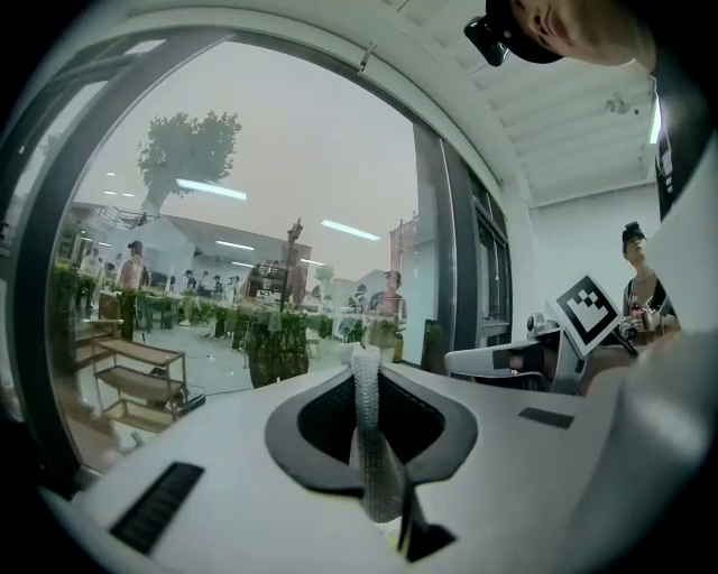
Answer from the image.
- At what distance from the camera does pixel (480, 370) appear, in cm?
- 16cm
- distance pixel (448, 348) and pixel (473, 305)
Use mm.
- 260mm
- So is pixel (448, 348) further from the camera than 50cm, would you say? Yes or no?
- yes
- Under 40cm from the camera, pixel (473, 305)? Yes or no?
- no
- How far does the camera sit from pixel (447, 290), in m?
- 0.89m
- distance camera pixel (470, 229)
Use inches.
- 32in
